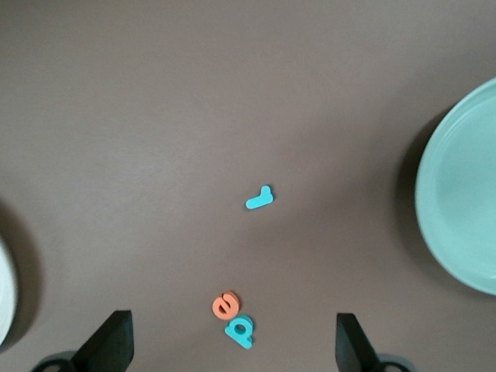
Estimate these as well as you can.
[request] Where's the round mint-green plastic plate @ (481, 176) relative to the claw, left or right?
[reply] right
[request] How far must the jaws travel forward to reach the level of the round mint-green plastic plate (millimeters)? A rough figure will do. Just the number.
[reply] 157
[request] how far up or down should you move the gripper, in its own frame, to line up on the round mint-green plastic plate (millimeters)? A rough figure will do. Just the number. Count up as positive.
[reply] 57
